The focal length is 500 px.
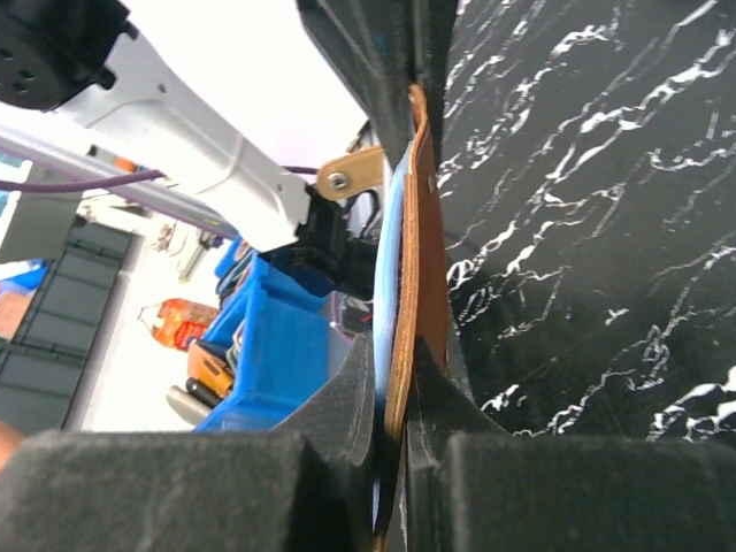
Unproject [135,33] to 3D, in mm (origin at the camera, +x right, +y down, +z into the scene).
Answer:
(-153, -160, 339)

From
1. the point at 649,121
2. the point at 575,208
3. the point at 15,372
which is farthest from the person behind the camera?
the point at 15,372

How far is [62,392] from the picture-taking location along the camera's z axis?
6.977ft

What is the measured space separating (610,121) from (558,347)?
6.79 inches

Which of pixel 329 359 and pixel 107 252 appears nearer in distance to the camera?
pixel 329 359

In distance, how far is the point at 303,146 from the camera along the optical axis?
0.79 metres

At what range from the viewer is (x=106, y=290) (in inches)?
98.60

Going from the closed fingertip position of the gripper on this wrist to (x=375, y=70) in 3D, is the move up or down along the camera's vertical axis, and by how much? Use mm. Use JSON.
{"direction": "up", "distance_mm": 88}

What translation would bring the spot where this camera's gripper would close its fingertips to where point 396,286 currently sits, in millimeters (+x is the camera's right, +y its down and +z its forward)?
(-1, -18, -38)

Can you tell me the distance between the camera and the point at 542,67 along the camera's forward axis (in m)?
0.45

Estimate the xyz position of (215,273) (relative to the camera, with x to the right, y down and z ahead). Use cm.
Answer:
(-24.5, -0.4, 82.4)

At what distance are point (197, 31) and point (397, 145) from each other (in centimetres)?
59.0

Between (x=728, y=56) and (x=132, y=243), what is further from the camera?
(x=132, y=243)

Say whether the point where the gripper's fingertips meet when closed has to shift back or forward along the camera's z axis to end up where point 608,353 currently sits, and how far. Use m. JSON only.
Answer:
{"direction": "forward", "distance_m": 0.146}

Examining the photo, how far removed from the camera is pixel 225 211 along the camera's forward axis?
0.43 metres

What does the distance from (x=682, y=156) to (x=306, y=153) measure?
0.59 meters

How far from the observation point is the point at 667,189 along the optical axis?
0.975 feet

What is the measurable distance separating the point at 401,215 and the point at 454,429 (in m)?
0.06

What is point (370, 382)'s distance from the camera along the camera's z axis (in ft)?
0.34

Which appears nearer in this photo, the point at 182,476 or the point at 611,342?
the point at 182,476

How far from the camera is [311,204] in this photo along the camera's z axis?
46.8 centimetres

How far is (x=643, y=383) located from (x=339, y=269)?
0.971 feet

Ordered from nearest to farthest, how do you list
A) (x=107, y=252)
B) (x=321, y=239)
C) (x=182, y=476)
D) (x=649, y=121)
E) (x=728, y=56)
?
1. (x=182, y=476)
2. (x=728, y=56)
3. (x=649, y=121)
4. (x=321, y=239)
5. (x=107, y=252)

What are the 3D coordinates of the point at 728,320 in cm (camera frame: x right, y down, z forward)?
(18.5, 2.3, 24.2)

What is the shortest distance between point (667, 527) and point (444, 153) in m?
0.55

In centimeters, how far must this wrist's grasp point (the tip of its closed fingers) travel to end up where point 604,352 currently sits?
20.6

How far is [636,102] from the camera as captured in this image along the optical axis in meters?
0.34
